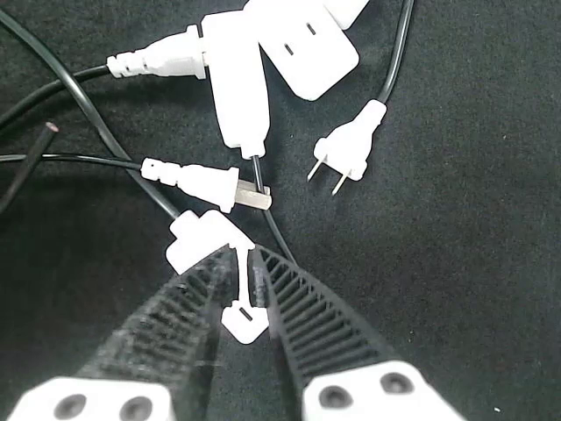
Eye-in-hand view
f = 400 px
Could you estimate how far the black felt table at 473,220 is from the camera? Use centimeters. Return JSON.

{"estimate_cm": 19.1}

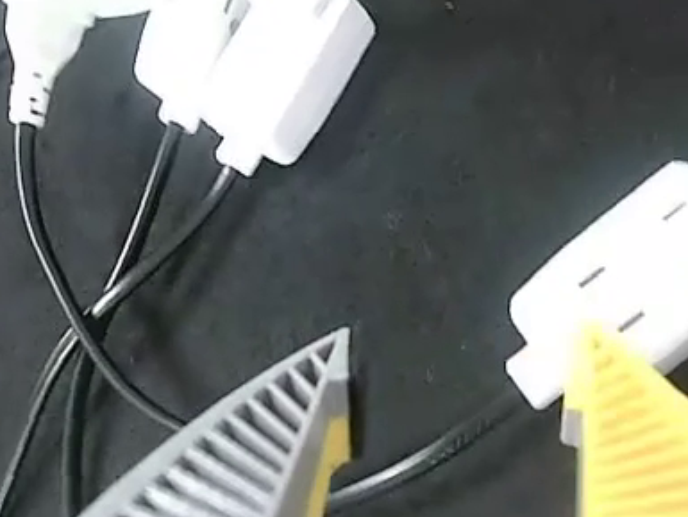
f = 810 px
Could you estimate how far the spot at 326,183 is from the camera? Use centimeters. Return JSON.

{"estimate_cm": 22.3}

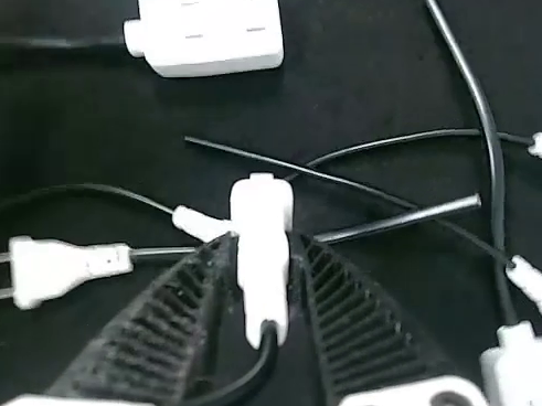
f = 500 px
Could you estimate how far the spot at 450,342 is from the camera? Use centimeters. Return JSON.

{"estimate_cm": 19.2}

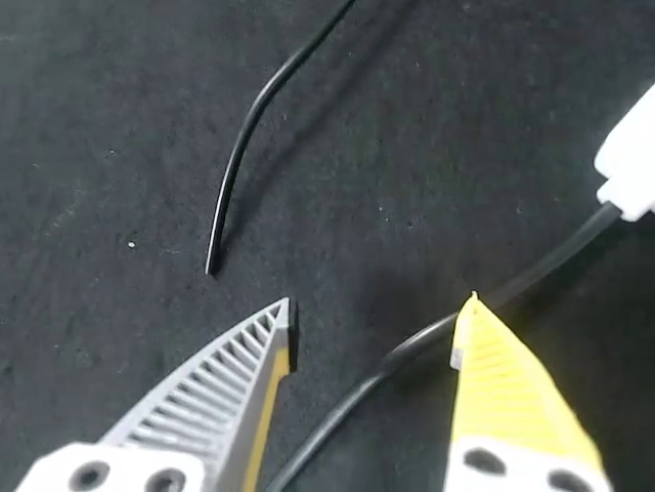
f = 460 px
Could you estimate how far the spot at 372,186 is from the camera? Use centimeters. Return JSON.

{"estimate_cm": 15.8}

